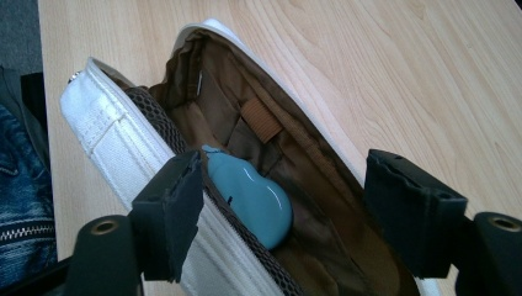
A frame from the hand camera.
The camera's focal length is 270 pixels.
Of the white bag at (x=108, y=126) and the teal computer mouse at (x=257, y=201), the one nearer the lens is the white bag.
